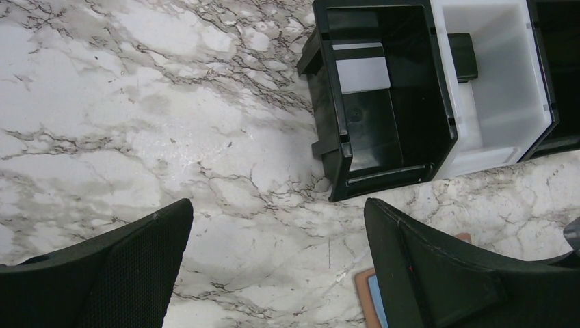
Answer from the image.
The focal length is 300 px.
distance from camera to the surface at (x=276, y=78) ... 12.6 inches
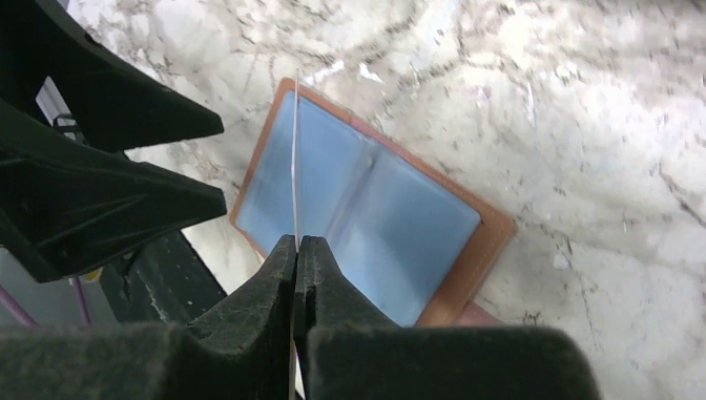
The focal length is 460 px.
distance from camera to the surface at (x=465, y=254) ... 7.9 inches
